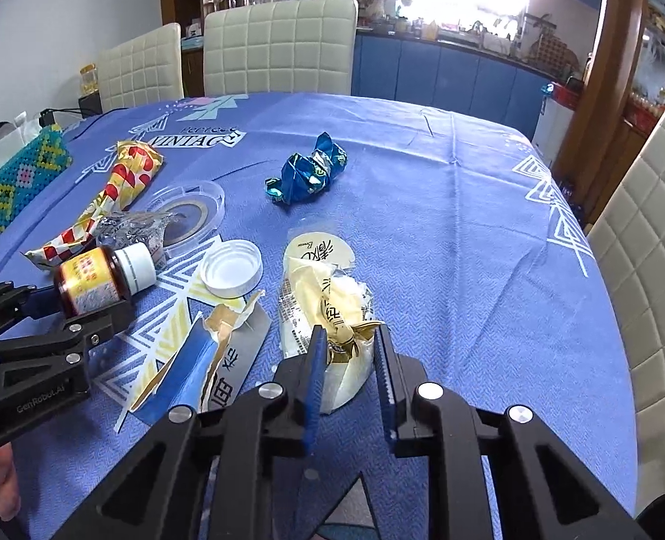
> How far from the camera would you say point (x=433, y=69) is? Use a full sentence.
The estimated depth of point (x=433, y=69) from the camera is 2169 mm.
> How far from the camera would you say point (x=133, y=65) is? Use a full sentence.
The estimated depth of point (x=133, y=65) from the camera is 584 mm.
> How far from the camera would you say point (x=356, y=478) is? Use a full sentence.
The estimated depth of point (x=356, y=478) from the camera is 106 mm.
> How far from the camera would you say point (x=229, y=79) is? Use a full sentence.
The estimated depth of point (x=229, y=79) from the camera is 604 mm.
